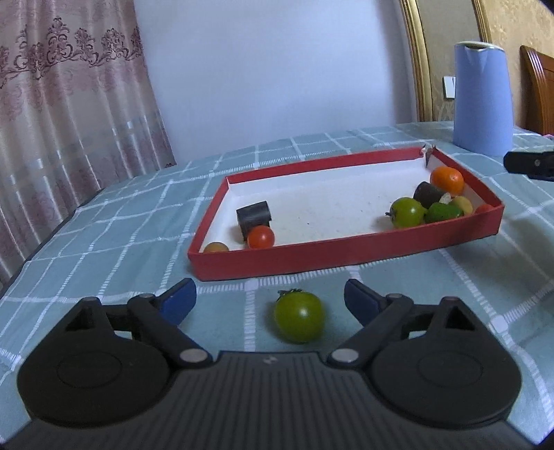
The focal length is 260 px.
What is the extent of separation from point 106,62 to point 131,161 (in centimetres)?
52.0

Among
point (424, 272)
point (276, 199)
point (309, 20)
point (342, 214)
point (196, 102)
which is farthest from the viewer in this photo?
point (196, 102)

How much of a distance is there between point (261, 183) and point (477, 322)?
13.07 inches

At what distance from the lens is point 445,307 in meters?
0.08

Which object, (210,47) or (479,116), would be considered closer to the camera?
(479,116)

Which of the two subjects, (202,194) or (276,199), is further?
(202,194)

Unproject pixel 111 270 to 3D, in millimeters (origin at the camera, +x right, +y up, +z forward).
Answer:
(-197, -64, 272)

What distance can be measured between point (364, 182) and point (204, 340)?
0.914 feet

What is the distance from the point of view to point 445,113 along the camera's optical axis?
0.80 m

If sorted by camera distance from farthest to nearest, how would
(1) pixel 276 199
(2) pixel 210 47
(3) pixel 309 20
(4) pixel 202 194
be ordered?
1. (2) pixel 210 47
2. (3) pixel 309 20
3. (4) pixel 202 194
4. (1) pixel 276 199

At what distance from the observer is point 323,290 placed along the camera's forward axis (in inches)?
7.72

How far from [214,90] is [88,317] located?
3.914 ft

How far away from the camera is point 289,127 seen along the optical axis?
3.596 feet

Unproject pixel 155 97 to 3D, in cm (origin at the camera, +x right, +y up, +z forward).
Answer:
(-59.4, 62.8, 113.6)

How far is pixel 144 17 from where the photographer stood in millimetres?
899

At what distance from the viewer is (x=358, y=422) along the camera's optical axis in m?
0.04

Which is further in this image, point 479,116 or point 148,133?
point 148,133

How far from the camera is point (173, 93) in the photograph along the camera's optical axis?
1.11 meters

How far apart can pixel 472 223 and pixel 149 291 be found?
12.36 inches

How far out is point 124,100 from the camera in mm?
1011

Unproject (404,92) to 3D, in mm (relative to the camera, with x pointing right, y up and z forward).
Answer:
(572, 536, 896)

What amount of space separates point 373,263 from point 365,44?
1023 millimetres

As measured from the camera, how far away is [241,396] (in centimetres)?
4.7
